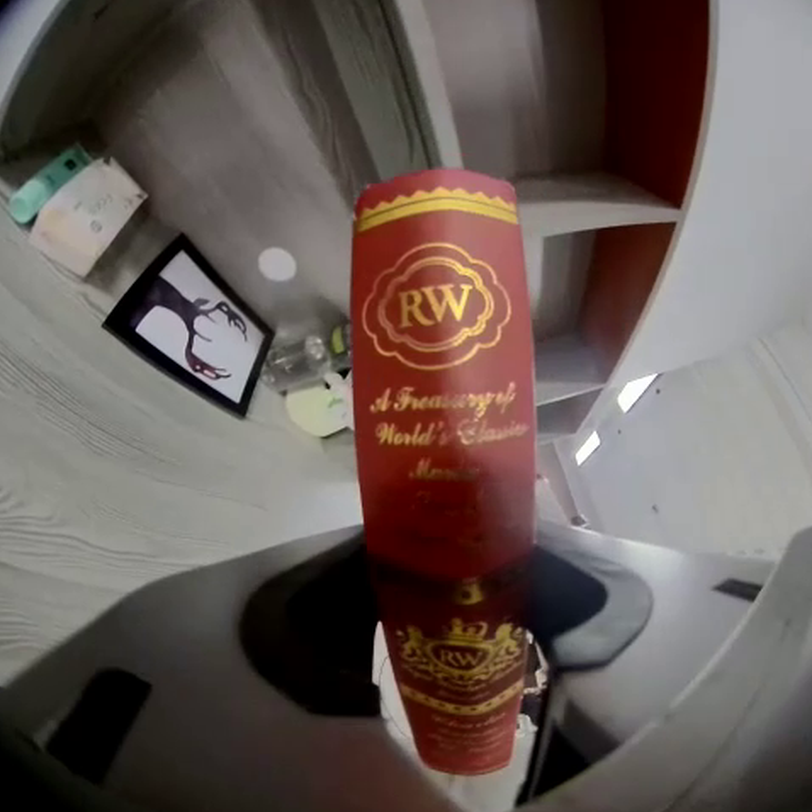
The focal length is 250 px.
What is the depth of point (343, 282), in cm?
32.0
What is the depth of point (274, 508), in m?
0.303
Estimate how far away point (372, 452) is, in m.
0.071
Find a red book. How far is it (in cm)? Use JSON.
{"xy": [442, 308], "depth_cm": 6.5}
